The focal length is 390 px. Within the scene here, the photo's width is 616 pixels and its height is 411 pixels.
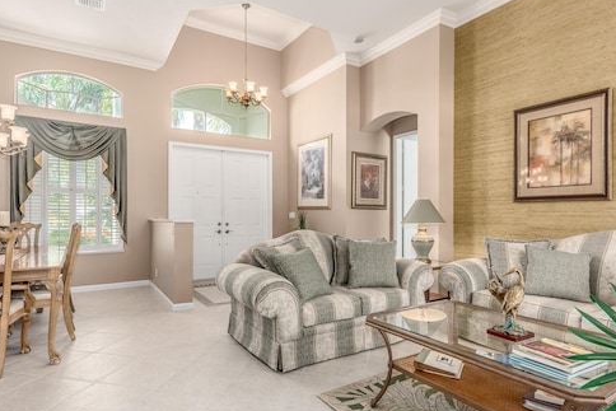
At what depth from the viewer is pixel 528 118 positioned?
13.3ft

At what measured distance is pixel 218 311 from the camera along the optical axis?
15.0 feet

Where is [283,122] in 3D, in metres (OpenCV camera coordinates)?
(-0.45, -1.49, 7.17)

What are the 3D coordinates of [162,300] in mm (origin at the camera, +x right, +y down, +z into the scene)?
(-1871, 1228, 4984)

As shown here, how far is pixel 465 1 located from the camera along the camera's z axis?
4464 mm

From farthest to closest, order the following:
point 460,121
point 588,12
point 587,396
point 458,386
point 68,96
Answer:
point 68,96, point 460,121, point 588,12, point 458,386, point 587,396

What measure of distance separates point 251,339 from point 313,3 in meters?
3.67

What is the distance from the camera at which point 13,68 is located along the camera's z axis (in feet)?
17.0

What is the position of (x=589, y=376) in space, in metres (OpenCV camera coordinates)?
(1.21, 0.74, 1.70)

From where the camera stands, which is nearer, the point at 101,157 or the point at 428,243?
the point at 428,243

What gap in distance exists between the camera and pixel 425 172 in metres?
4.77

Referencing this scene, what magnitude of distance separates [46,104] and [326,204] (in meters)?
4.17

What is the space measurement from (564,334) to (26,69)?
6548mm

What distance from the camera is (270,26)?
6.51 meters

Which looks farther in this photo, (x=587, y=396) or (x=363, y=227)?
(x=363, y=227)

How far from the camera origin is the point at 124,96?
587cm

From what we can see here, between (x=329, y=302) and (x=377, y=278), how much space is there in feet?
2.14

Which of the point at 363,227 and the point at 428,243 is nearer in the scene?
the point at 428,243

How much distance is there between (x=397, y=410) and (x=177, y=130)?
5313mm

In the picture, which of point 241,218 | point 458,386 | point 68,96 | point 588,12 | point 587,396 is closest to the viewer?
point 587,396

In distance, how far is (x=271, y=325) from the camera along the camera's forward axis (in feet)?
9.53

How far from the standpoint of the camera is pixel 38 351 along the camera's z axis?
3.20m

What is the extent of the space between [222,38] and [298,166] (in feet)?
8.10
